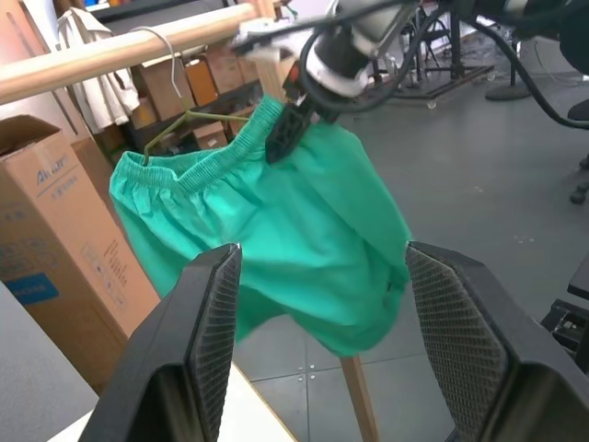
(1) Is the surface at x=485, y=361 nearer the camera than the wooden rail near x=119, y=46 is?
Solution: yes
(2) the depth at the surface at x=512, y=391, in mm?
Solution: roughly 62 mm
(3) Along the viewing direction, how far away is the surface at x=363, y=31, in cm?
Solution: roughly 27.2 cm
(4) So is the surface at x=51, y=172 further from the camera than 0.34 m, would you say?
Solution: yes
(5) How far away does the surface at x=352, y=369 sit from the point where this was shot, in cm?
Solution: roughly 57.4 cm
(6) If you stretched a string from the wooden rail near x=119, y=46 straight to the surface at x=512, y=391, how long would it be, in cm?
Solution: roughly 40.0 cm
